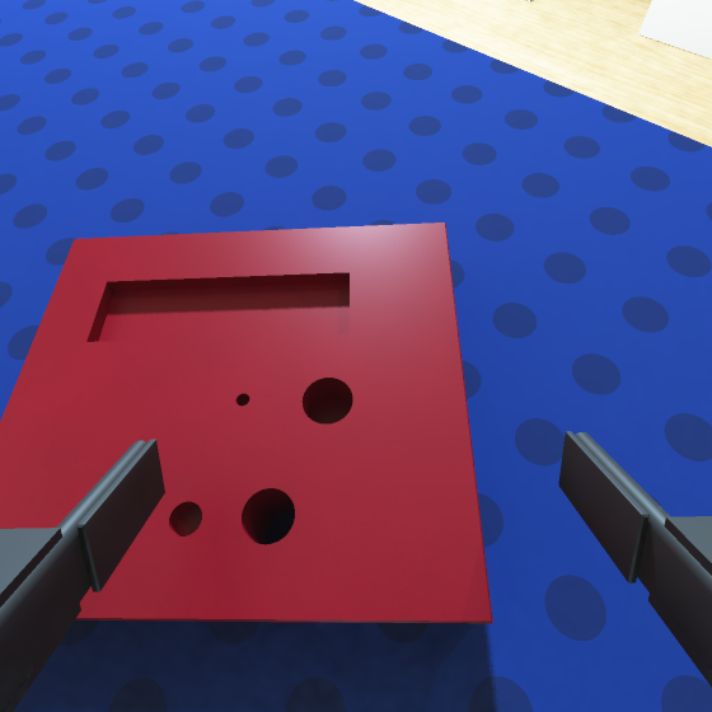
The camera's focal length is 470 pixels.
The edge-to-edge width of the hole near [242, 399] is 5 millimetres.
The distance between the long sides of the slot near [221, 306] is 28 millimetres.
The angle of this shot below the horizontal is 60°.
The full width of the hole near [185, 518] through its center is 10 millimetres.
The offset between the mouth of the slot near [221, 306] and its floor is 6 millimetres.
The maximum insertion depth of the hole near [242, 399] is 5 millimetres.
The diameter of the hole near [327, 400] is 17 millimetres.
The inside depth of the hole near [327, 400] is 17 millimetres.
